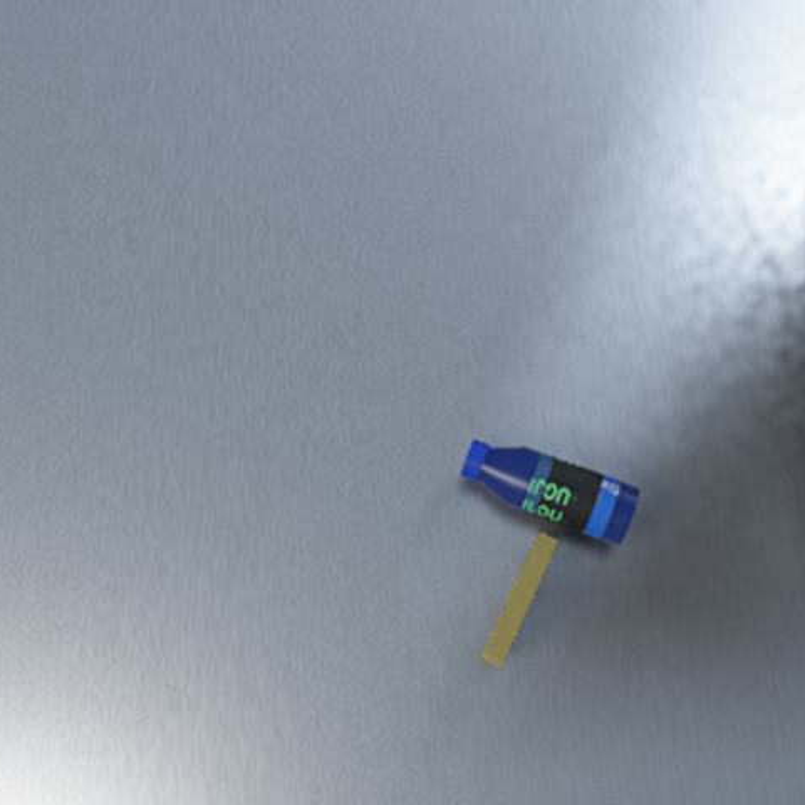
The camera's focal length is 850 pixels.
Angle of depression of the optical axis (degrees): 70°
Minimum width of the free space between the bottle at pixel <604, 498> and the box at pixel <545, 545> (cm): 1.8 cm
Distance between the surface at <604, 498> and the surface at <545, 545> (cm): 5.7 cm
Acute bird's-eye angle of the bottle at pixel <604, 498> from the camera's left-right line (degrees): 22°
